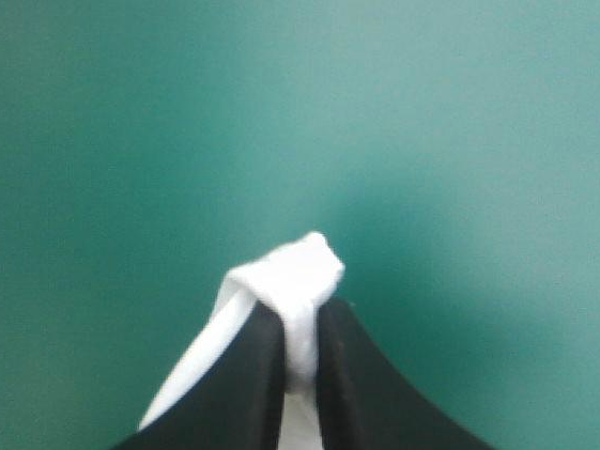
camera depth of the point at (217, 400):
79 millimetres
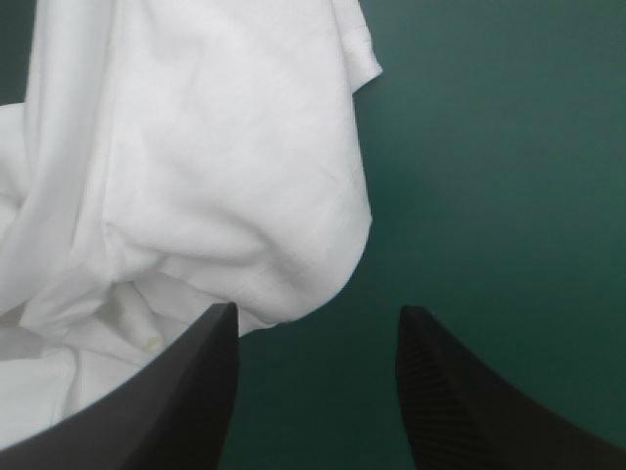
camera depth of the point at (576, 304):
216 millimetres
